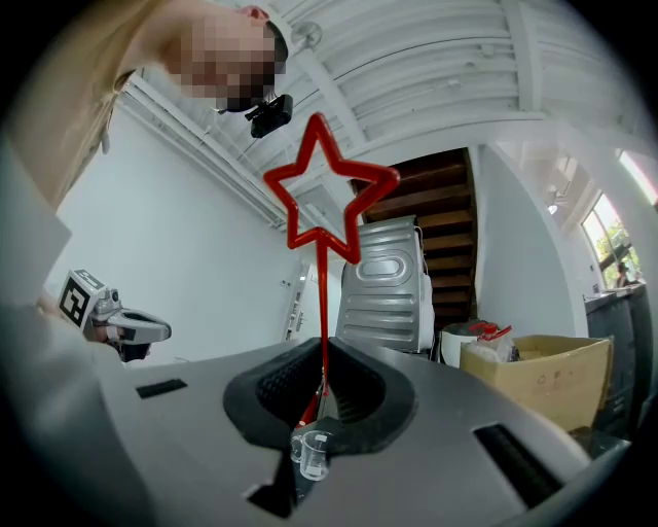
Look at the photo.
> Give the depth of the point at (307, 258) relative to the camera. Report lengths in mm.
Looks like 2837mm.
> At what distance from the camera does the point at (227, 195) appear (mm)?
1734mm.
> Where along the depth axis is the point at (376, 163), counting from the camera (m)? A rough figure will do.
1.27m.
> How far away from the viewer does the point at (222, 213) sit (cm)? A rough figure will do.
The camera is 168cm from the point at (222, 213).
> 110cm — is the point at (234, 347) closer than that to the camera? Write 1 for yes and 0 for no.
0
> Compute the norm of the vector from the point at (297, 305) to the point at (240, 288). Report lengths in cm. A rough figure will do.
Roughly 96cm in a straight line.
